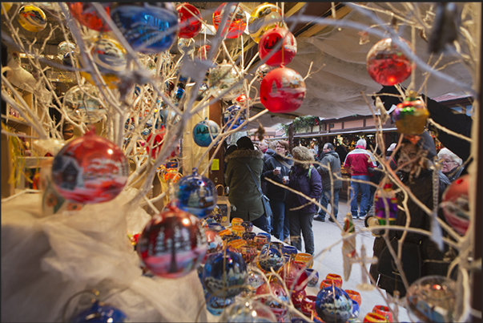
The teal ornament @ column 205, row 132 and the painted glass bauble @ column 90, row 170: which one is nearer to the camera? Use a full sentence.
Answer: Out of the teal ornament @ column 205, row 132 and the painted glass bauble @ column 90, row 170, closest to the camera is the painted glass bauble.
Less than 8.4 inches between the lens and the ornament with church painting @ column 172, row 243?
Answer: No
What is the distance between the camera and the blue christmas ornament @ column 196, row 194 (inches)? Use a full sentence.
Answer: The blue christmas ornament @ column 196, row 194 appears at a camera distance of 21.9 inches.
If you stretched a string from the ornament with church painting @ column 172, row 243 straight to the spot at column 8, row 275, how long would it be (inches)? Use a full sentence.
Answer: The straight-line distance between the ornament with church painting @ column 172, row 243 and the spot at column 8, row 275 is 8.2 inches.
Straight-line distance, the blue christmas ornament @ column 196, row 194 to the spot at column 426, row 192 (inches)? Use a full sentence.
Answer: The direct distance between the blue christmas ornament @ column 196, row 194 and the spot at column 426, row 192 works out to 24.6 inches.
